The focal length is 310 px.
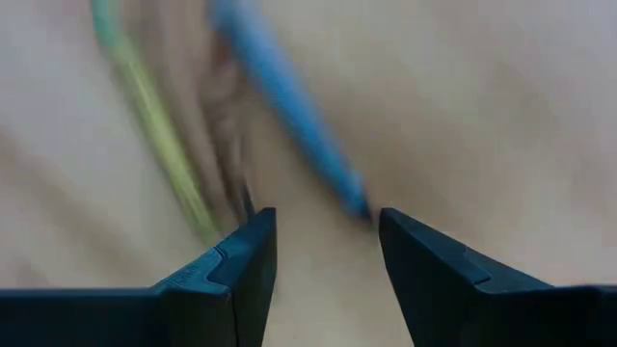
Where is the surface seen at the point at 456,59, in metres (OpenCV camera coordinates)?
(0.047, -0.036, 0.097)

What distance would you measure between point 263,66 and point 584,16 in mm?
96

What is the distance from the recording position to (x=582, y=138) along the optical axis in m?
0.098

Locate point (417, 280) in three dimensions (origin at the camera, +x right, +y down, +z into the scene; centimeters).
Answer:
(2.9, 2.8, 8.0)

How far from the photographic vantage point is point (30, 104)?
0.115 meters

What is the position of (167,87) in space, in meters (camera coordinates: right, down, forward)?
(-0.048, -0.030, 0.106)

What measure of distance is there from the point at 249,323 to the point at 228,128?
63 millimetres

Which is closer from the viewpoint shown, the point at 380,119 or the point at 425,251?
the point at 425,251

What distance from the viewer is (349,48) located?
0.099m

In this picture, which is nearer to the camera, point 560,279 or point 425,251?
point 425,251

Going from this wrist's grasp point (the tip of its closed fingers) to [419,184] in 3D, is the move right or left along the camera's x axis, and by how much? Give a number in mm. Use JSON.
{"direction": "right", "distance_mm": 28}

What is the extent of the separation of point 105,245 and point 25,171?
0.042 m

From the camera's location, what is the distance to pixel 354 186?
108 millimetres

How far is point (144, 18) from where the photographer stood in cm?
10.3

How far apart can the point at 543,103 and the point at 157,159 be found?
0.429 feet

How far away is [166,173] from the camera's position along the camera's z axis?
0.114 m

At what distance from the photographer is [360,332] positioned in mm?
121

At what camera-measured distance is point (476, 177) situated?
10.4cm

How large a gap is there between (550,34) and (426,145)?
48 mm

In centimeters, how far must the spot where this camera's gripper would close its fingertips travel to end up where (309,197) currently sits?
1.4

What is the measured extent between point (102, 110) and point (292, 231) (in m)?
0.081

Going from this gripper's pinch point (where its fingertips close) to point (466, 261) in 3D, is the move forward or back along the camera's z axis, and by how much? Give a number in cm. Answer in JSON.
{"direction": "back", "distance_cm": 4.1}

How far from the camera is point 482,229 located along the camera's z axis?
0.354ft

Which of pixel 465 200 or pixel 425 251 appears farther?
pixel 465 200

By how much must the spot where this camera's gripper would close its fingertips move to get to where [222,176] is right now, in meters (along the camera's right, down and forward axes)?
(-0.041, -0.017, 0.002)
